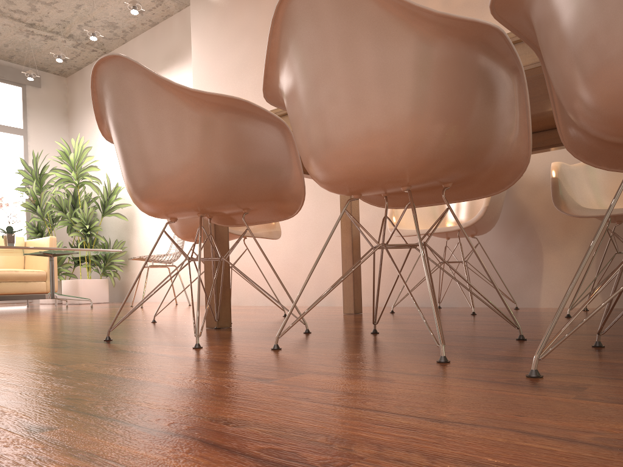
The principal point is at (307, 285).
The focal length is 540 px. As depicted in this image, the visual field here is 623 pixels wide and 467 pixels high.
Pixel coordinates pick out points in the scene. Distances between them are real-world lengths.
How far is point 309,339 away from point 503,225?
6.37 ft

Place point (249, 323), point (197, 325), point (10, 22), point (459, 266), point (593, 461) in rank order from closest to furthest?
point (593, 461), point (197, 325), point (249, 323), point (459, 266), point (10, 22)

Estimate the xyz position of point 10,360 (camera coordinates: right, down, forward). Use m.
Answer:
(-0.76, 0.19, 1.37)

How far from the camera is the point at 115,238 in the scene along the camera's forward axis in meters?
7.32

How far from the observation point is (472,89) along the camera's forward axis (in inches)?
48.6

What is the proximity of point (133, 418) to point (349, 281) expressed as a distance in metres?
2.26

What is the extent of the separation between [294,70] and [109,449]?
1.05 m

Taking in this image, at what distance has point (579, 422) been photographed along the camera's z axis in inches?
24.9

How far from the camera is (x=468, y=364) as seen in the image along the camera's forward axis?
1.09 m

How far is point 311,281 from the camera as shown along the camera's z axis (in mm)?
4117

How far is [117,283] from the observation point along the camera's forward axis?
730cm

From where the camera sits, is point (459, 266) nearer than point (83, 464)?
No

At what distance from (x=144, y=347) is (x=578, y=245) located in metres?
2.37

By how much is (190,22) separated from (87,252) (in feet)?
9.70

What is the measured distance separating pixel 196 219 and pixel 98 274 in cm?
560

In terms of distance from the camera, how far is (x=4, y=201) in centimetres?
494

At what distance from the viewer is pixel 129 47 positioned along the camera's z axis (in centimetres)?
698

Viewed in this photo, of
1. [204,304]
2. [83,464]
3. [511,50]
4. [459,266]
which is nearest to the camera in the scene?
[83,464]

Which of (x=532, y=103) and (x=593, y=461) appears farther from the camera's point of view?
(x=532, y=103)

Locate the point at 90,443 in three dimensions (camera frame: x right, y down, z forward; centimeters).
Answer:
(-24, 18, 60)

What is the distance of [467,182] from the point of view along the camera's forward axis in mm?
1503

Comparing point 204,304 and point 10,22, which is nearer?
point 204,304

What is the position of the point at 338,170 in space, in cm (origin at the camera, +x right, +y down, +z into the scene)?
(8, -28, 132)
